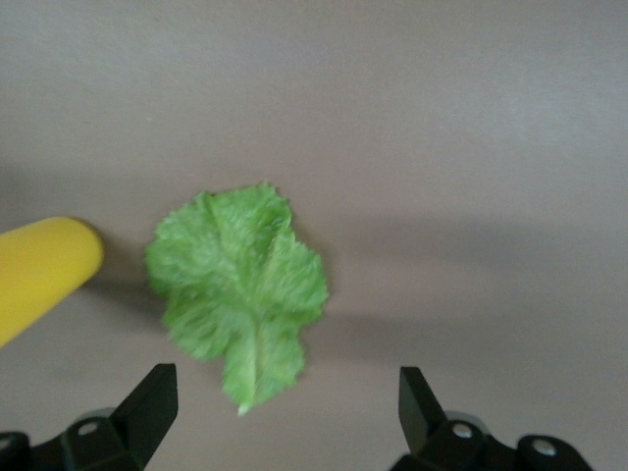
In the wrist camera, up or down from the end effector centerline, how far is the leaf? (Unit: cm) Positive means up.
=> 1.2
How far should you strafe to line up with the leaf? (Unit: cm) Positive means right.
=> -3.9
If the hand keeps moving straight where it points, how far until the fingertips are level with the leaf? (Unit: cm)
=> 8.7
